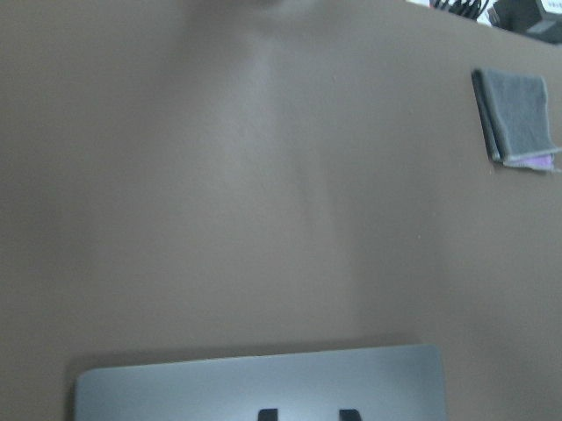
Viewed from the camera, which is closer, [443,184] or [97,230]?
[97,230]

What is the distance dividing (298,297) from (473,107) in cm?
34.6

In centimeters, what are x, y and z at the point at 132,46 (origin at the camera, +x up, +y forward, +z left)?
(13.8, 33.8, 12.4)

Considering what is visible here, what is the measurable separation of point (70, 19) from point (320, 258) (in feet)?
0.930

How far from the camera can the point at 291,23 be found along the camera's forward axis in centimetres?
41.7

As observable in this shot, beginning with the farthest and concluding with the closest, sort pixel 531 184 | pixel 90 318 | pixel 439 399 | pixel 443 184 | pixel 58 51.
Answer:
pixel 531 184
pixel 443 184
pixel 439 399
pixel 58 51
pixel 90 318

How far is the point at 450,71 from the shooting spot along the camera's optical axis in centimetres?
50.8

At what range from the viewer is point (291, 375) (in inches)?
12.91

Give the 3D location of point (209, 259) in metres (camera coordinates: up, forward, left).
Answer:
(-0.037, 0.327, 0.058)

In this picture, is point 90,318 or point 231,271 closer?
point 90,318

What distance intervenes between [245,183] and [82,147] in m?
0.130

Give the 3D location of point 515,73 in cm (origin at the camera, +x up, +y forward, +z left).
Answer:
(19.5, 56.8, -32.6)

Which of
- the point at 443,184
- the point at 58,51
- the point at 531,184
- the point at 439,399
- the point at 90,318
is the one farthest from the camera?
the point at 531,184

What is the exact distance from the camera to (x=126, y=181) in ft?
1.027

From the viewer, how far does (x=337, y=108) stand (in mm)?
418

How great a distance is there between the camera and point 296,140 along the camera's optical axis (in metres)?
0.387

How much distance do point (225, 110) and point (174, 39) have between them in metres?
0.075

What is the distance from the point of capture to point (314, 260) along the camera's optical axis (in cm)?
36.8

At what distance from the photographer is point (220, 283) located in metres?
0.326

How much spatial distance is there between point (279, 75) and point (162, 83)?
0.376 ft

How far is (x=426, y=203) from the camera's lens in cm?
44.0

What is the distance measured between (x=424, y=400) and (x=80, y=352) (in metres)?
0.298
